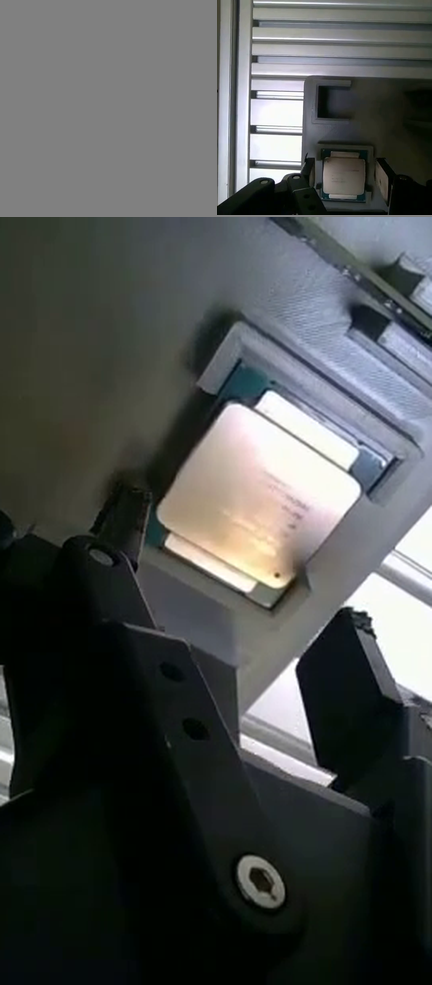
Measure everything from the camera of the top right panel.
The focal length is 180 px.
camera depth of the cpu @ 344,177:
6.9 in
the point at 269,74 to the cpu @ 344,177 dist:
5.4 in
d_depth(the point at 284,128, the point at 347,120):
1.7 in
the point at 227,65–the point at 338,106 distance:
5.2 in
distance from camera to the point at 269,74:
7.9 in
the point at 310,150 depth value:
7.5 in
